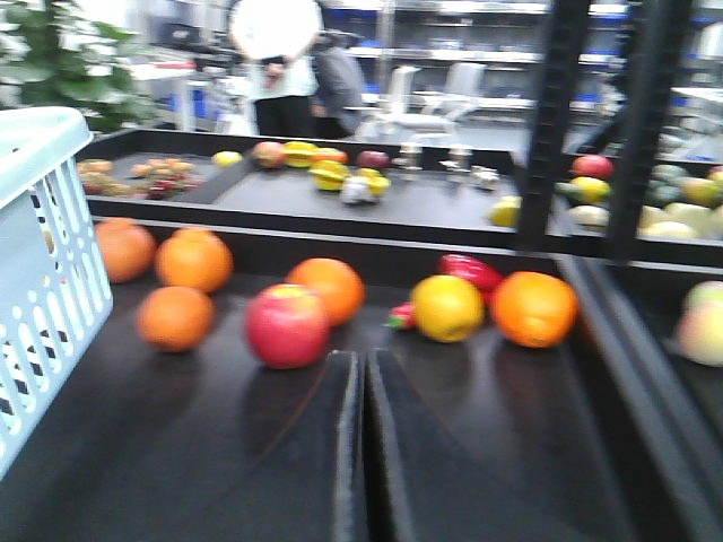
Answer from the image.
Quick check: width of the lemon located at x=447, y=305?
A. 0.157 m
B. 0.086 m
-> B
